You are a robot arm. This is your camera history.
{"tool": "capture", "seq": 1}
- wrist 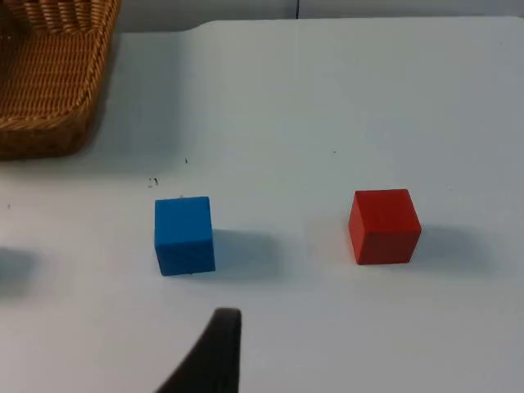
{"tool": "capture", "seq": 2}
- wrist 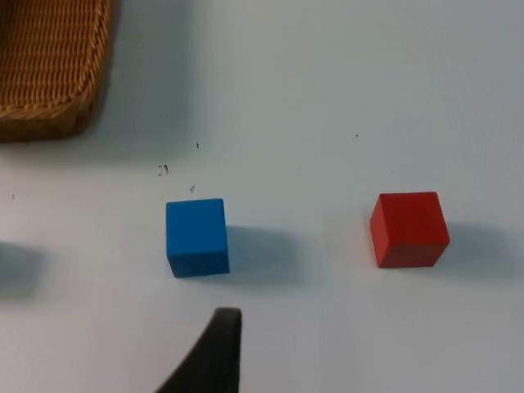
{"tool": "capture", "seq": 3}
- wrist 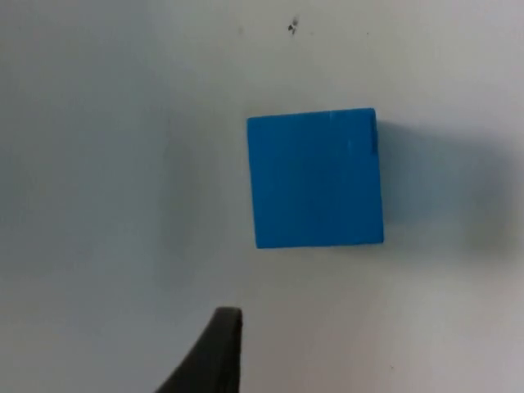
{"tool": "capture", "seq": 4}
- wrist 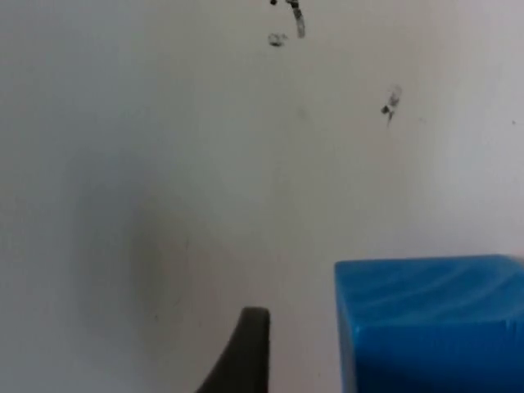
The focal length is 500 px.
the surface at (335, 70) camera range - 6.0 inches
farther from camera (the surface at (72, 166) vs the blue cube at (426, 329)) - the surface at (72, 166)
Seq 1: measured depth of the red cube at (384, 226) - 17.1 inches
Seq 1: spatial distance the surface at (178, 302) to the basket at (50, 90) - 13.9 inches
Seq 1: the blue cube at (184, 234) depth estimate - 16.9 inches
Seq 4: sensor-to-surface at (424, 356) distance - 4.1 inches
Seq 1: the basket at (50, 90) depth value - 24.7 inches
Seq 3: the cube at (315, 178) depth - 7.6 inches
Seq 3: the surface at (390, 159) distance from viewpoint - 9.4 inches
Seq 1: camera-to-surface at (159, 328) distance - 16.8 inches
